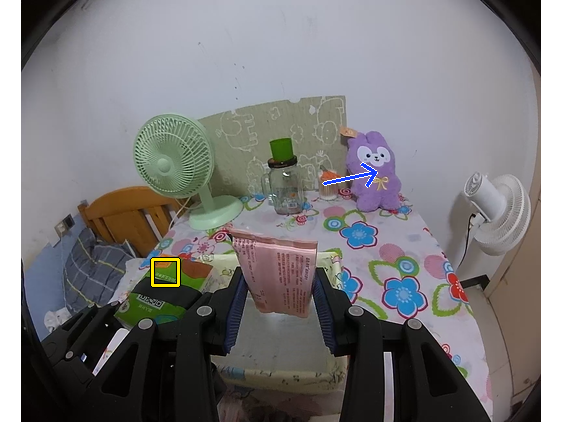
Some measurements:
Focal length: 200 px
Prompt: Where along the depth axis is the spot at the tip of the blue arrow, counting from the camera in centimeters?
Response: From the lens, the spot at the tip of the blue arrow is about 43.9 centimetres away.

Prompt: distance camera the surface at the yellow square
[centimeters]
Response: The distance between the lens and the surface at the yellow square is 13.0 centimetres.

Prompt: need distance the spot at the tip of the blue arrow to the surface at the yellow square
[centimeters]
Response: A string stretched from the spot at the tip of the blue arrow to the surface at the yellow square would measure 47.3 centimetres.

